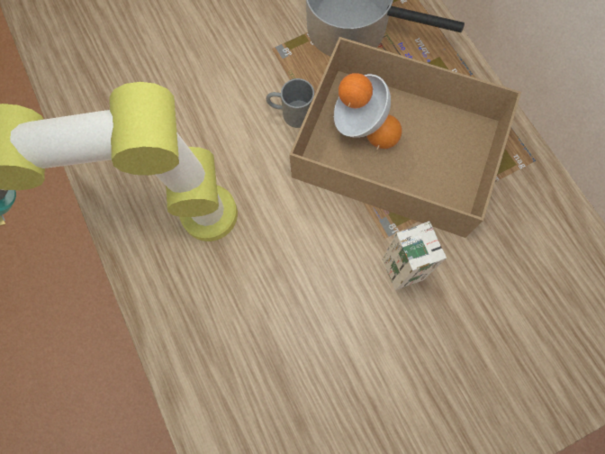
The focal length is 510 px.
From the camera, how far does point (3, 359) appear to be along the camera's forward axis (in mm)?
1936

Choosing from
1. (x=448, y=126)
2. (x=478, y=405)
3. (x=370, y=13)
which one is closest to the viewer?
(x=478, y=405)

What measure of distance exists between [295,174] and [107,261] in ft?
1.48

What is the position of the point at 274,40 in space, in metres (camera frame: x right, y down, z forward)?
(-0.070, -0.459, 1.253)

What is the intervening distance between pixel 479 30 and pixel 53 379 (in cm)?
195.8

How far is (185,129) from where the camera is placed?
1.19 m

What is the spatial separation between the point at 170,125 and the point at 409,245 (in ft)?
1.47

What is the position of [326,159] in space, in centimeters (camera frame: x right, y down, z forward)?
(5.4, -15.2, 115.2)

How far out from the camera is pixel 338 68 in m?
1.21

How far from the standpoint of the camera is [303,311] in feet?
3.46

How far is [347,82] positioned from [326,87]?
0.10m

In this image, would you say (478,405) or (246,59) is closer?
(478,405)

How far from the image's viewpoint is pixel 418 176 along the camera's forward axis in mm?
1136

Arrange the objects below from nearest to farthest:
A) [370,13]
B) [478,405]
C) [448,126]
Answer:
[478,405] < [448,126] < [370,13]

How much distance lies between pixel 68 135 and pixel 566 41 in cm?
124.5

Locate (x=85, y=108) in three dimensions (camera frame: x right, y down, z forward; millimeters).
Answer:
(-519, -283, 1207)

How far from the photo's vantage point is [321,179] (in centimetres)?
108.9

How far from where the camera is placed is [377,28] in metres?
1.16

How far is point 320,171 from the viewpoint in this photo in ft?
3.45

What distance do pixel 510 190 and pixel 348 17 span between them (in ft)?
1.88

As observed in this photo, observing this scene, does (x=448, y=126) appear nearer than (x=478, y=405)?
No

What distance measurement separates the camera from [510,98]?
1087mm

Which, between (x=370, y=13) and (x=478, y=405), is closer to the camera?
(x=478, y=405)
